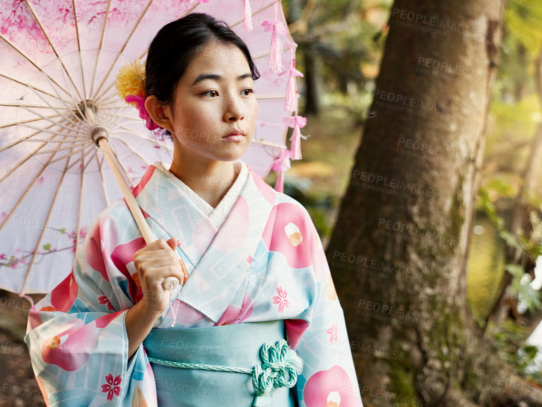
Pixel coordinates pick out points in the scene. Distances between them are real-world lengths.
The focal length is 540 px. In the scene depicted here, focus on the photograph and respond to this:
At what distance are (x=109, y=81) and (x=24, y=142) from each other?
0.39 metres

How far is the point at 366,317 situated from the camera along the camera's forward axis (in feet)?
10.6

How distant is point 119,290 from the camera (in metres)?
1.64

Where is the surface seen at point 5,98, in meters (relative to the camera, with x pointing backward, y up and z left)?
(-1.86, 0.37, 0.93)

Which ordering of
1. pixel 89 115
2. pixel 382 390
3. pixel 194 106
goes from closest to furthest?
pixel 194 106
pixel 89 115
pixel 382 390

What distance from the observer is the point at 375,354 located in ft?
10.5

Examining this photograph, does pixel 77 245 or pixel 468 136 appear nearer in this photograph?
pixel 77 245

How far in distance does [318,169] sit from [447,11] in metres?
7.66

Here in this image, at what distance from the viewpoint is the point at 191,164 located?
5.78ft

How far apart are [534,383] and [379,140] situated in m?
2.03

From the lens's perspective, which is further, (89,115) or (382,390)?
(382,390)

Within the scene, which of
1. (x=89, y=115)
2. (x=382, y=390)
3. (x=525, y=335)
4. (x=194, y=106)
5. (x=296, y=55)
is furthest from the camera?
(x=296, y=55)

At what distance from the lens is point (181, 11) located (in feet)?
6.41

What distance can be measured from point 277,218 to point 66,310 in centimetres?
75

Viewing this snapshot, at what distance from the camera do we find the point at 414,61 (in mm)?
3349

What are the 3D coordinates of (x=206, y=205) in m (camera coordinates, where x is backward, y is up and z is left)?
(-1.74, -0.01, 0.21)

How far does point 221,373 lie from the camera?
1662 millimetres

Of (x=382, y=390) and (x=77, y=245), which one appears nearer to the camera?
(x=77, y=245)

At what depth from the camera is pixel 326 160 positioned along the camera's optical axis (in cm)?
1117

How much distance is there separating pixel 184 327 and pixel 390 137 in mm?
2113

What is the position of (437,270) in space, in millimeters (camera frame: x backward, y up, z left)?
(-3280, -395, -987)

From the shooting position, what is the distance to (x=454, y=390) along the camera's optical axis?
3253mm

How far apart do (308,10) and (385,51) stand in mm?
4370
